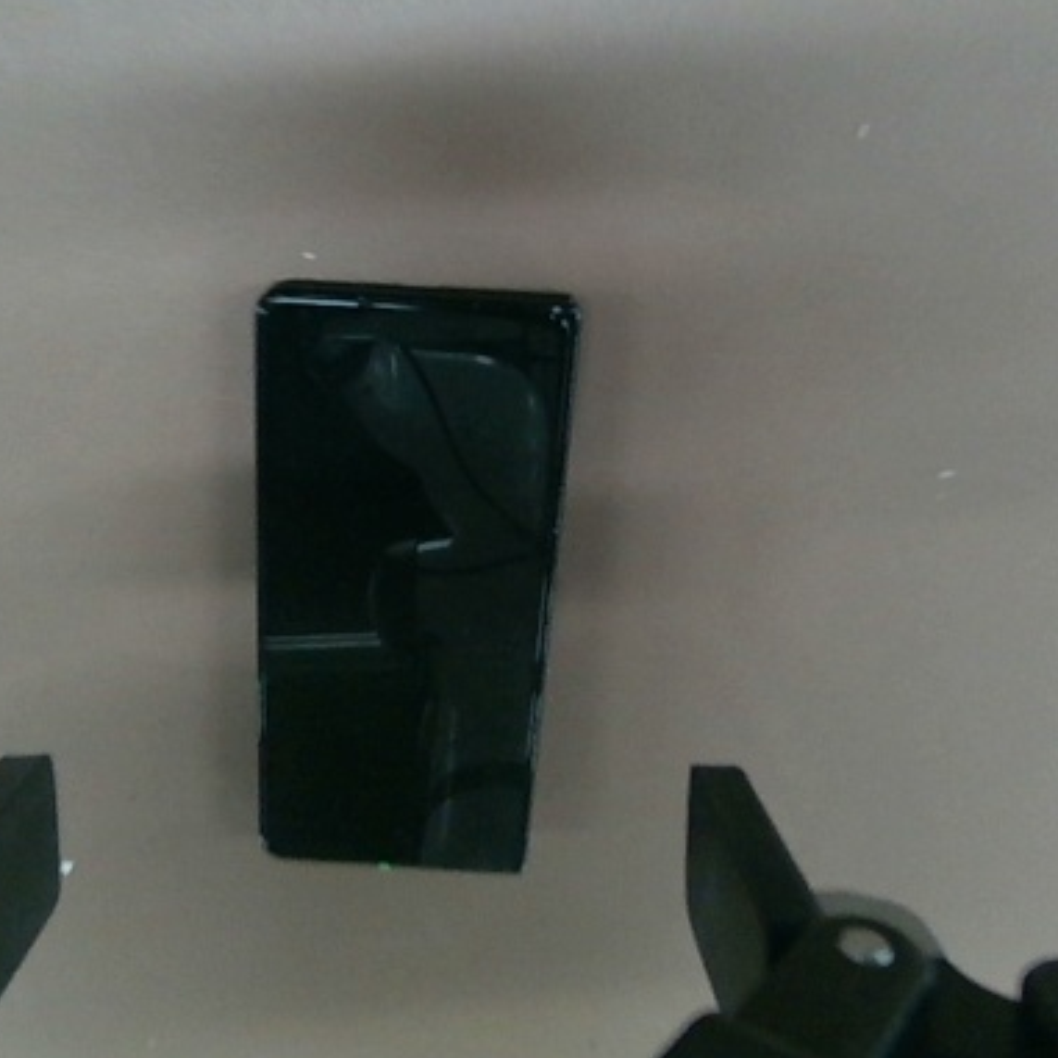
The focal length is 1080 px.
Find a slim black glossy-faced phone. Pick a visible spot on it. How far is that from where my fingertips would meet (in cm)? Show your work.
Where the fingertips would meet: at (383, 789), depth ≈ 16.4 cm
Slim black glossy-faced phone: at (412, 406), depth ≈ 23.8 cm
Ahead = object depth - fingertip depth = 23.8 - 16.4 = 7.4 cm
Right of the fingertips ≈ 0.2 cm
Down from the fingertips ≈ -5.8 cm
Straight-line distance = √(ahead² + right² + down²) = √(7.4² + 0.2² + (-5.8)²) = 9.4 cm
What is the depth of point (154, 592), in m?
0.271
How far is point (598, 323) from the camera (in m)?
0.246
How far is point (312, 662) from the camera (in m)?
0.262
